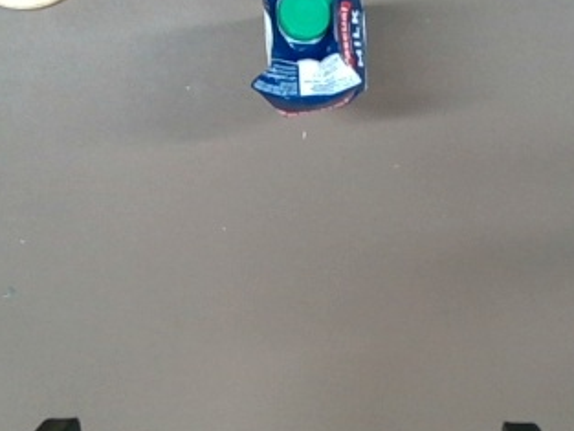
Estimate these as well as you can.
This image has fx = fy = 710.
Depth of pixel column 536, row 114 from the viewer? -> 60.6 cm
Camera-to-pixel column 446, row 257 range? -> 63.8 cm
Find the distance between pixel column 309, row 241 and the camera. -> 64.4 cm
Range to pixel column 486, row 176? -> 62.0 cm
what depth is pixel column 138, row 250 at -> 65.7 cm
What depth does the camera see pixel column 19, row 415 at? -> 69.9 cm
Need depth of pixel column 142, row 98 from the camera. -> 62.9 cm
Find the distance between pixel column 19, row 415 and pixel column 536, row 114. -> 55.6 cm
